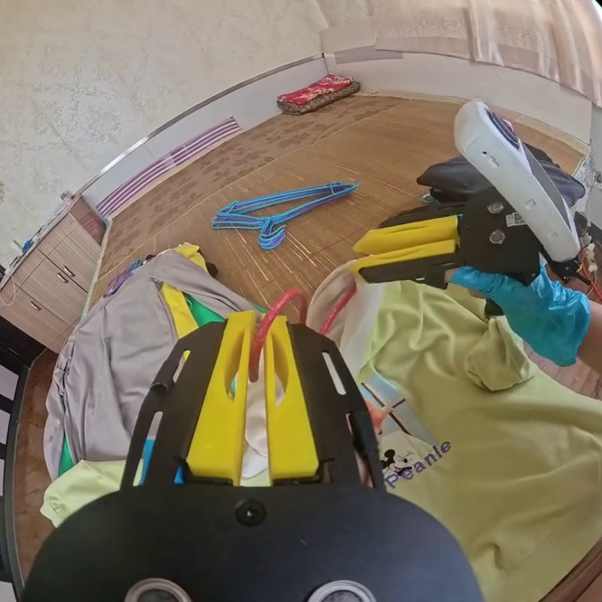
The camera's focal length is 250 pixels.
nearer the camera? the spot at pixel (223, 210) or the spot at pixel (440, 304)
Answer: The spot at pixel (440, 304).
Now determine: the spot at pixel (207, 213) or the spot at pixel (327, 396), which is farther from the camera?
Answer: The spot at pixel (207, 213).
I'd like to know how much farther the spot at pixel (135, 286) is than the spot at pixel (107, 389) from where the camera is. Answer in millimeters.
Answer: ~163 millimeters.
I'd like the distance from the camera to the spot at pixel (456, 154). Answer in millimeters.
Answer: ~704 millimeters.
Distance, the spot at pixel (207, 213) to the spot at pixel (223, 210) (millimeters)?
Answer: ~150 millimeters.
